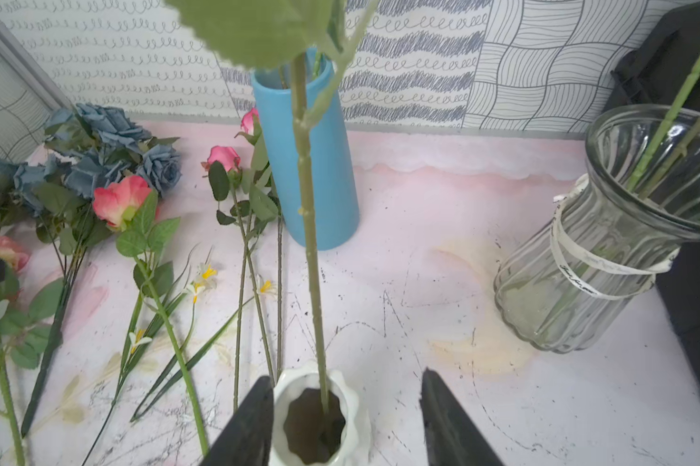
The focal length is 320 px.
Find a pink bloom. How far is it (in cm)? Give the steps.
Location: (121, 198)
Edge pixels: (103, 219), (132, 175)
Span in pixels = √((132 - 103)² + (219 - 175)²) = 53 px
Physical span ≈ 6.8 cm
Distance from the camera = focal length · physical span / span in pixels = 320 · 6.8 / 53 = 41.1 cm
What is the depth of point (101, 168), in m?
0.469
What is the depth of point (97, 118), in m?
0.428
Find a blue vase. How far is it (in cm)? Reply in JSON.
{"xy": [330, 152], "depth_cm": 30.6}
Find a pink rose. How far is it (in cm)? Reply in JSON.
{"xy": [3, 243], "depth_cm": 41.9}
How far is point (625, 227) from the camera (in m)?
0.196
